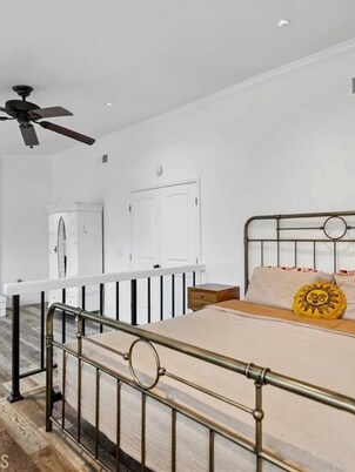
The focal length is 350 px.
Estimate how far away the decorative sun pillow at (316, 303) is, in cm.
264.1
